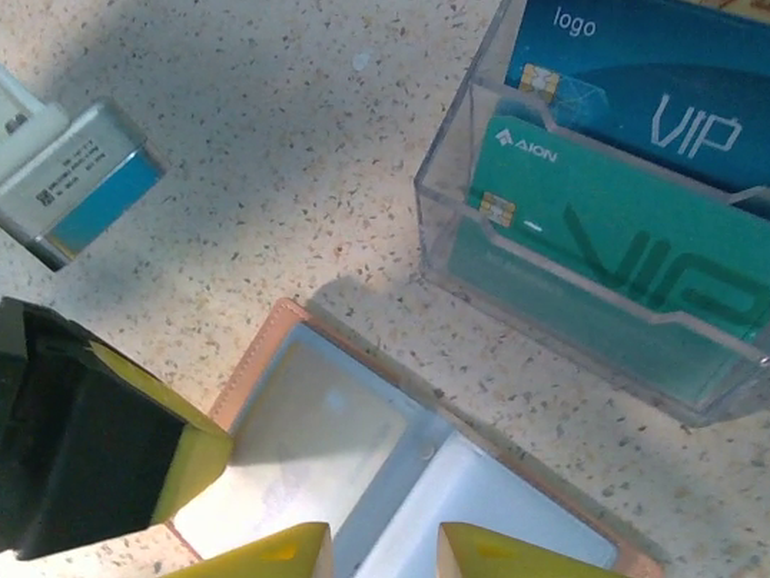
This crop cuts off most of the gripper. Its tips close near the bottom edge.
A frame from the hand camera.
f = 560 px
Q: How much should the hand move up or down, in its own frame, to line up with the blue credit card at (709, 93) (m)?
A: up by 0.067 m
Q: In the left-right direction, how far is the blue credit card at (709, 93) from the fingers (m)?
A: right by 0.080 m
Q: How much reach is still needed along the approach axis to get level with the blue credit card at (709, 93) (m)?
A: 0.081 m
